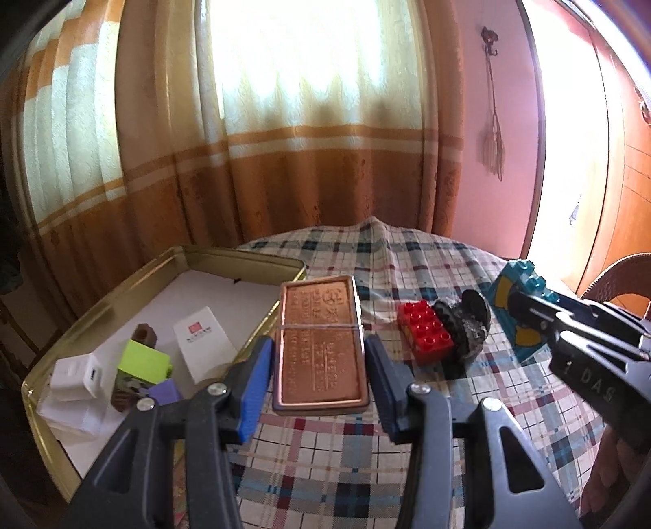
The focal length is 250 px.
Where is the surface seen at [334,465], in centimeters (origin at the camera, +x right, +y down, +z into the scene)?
(1.0, 12.1, 12.7)

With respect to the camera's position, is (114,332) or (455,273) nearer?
(114,332)

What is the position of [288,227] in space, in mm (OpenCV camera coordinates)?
(-85, -143, 686)

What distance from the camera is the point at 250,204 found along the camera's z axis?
24.72 inches

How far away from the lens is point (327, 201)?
65.3 cm

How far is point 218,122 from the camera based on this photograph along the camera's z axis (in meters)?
0.507

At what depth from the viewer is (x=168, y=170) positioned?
0.555m

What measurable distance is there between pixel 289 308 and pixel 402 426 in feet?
0.268

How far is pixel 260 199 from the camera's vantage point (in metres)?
0.640

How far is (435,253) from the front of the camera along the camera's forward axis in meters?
0.332

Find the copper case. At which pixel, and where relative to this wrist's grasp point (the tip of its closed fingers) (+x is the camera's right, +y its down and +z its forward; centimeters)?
[319,346], offset (0.1, -0.4, -1.9)

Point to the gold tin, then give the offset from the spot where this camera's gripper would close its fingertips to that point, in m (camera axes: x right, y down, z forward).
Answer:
(243, 260), offset (-0.084, -0.055, 0.142)

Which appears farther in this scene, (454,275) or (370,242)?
(370,242)

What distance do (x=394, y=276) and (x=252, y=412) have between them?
25.7 cm

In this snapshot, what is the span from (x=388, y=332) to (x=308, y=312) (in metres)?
0.129

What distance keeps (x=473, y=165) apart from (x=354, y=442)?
86.0 centimetres

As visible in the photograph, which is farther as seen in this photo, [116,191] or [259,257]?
[116,191]

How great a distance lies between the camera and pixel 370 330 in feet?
0.757

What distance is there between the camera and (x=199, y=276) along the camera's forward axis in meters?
0.299

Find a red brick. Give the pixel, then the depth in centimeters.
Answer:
[424,335], 19.3 centimeters
